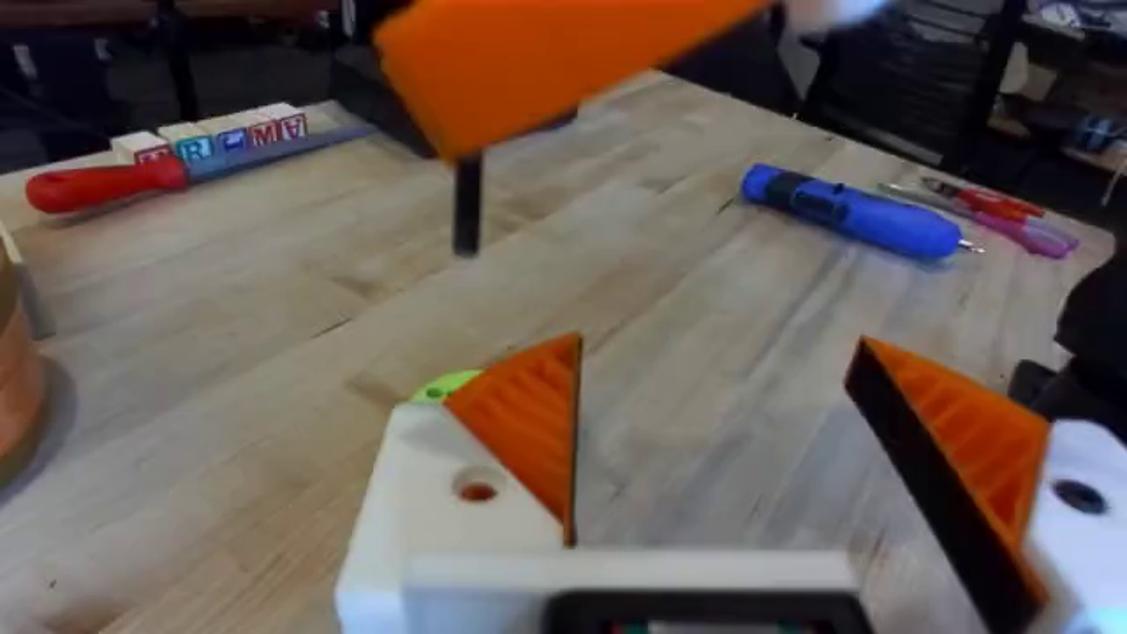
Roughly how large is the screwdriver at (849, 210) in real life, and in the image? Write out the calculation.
Actual span ≈ 20.6 cm
Endpoints: (745, 176), (959, 247)
Span in the image = √((959 - 745)² + (247 - 176)²) = 225 px
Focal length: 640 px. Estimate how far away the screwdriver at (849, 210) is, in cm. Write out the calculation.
Distance from the camera = focal length · actual span / span in the image = 640 · 20.6 / 225 = 58.6 cm
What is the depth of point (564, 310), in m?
0.47
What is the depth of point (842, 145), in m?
0.85
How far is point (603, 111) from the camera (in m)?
0.81
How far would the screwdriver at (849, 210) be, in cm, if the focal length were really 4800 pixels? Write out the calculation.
Distance from the camera = focal length · actual span / span in the image = 4800 · 20.6 / 225 = 439.5 cm
